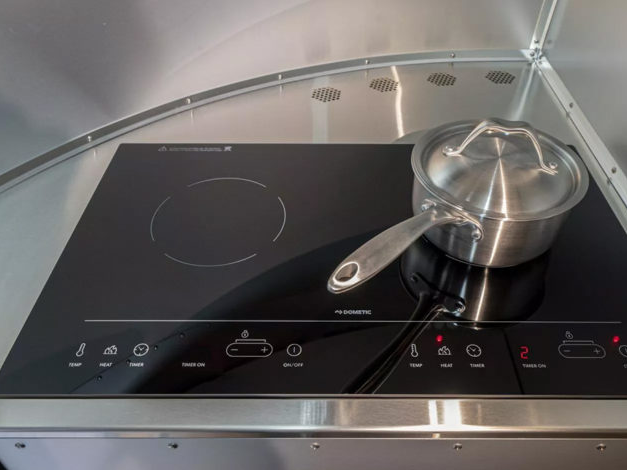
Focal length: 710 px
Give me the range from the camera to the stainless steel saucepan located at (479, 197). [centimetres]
About 68.2 centimetres

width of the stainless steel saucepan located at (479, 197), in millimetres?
About 150 millimetres

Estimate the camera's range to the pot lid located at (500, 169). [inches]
About 27.5 inches

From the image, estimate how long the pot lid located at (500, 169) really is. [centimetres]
About 17.6 centimetres

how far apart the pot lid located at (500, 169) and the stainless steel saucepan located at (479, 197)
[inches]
About 1.6 inches

